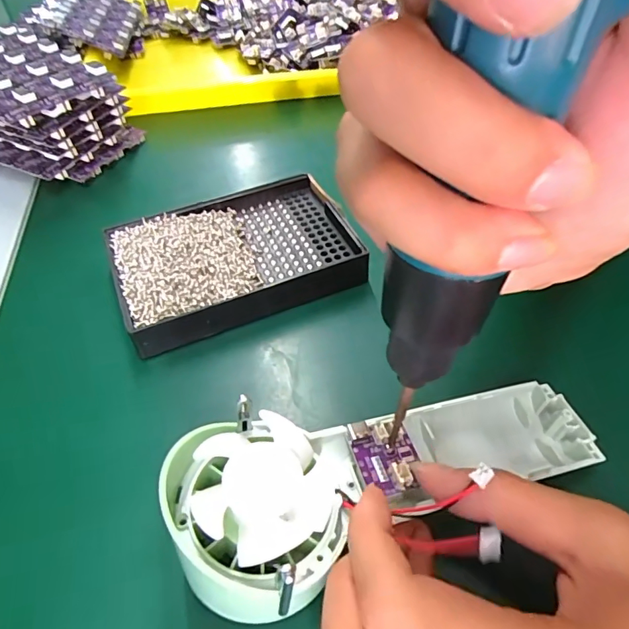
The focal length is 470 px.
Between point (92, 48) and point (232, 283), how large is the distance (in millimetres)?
333

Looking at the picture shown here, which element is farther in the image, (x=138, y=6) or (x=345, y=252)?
(x=138, y=6)

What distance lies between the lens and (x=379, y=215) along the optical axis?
103 mm

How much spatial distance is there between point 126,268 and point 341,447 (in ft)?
0.51

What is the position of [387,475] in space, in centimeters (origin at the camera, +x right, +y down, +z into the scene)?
(2.8, 6.2, 18.1)

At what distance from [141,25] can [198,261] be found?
396 mm

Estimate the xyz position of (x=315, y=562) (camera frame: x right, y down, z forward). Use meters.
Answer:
(0.000, 0.083, 0.156)

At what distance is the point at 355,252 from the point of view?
27.8cm

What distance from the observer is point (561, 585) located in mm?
133

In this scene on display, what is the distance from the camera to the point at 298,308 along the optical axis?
0.27 meters

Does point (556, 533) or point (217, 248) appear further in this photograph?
point (217, 248)

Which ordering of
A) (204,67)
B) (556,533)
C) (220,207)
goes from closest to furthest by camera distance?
(556,533) < (220,207) < (204,67)

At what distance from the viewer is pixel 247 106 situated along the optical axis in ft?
1.38

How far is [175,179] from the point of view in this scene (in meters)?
0.36

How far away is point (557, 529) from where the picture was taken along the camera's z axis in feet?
0.46

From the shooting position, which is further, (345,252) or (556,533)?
(345,252)

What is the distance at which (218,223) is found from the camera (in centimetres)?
29.3

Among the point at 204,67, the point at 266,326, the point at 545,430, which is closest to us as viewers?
the point at 545,430

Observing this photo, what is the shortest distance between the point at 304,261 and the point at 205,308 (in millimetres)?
66

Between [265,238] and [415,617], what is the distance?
219 millimetres

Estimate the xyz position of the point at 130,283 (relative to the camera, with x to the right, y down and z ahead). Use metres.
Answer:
(-0.100, -0.017, 0.254)

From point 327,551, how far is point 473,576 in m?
0.06

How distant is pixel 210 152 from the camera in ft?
1.24
